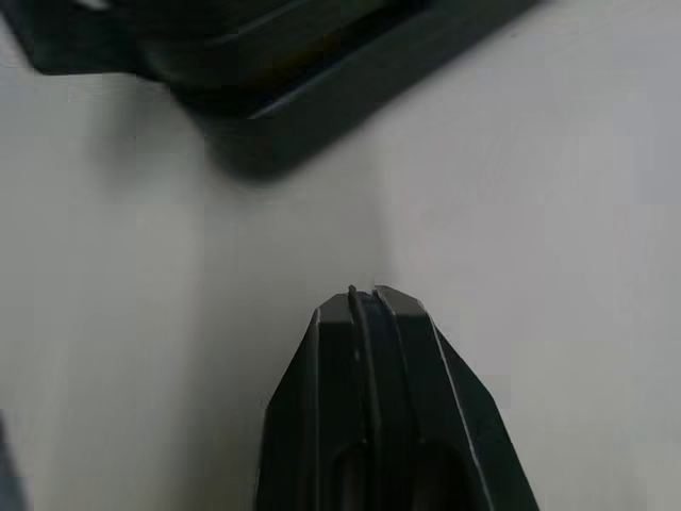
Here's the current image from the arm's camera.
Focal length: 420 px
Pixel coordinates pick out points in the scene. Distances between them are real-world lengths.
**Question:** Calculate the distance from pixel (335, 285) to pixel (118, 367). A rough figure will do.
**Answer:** They're about 51mm apart.

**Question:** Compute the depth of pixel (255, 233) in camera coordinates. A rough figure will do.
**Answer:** Maybe 103mm.

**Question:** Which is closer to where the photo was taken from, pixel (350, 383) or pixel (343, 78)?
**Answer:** Pixel (350, 383) is closer to the camera.

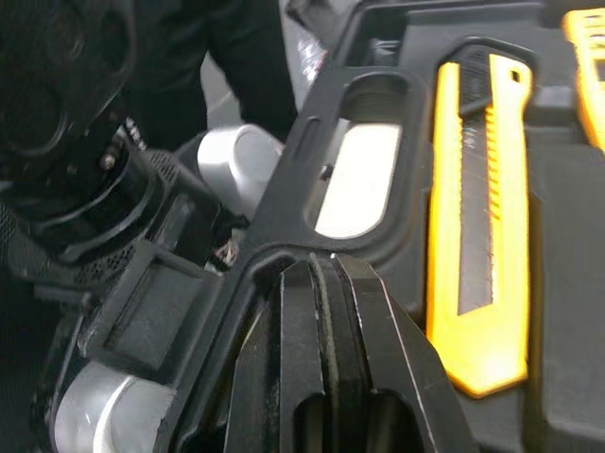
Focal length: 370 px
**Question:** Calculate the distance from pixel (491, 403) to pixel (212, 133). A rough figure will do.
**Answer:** They're about 317mm apart.

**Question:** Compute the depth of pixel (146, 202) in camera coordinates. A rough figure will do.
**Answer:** Maybe 261mm.

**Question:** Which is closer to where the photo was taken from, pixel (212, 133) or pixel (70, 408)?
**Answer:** Pixel (70, 408) is closer to the camera.

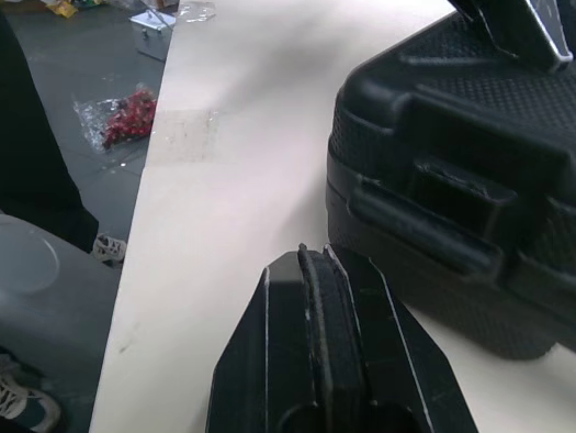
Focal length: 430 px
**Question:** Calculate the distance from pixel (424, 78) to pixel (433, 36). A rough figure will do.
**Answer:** They're about 20mm apart.

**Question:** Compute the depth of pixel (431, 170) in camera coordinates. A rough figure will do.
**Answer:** Maybe 87mm.

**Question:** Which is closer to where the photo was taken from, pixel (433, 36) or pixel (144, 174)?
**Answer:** Pixel (433, 36) is closer to the camera.

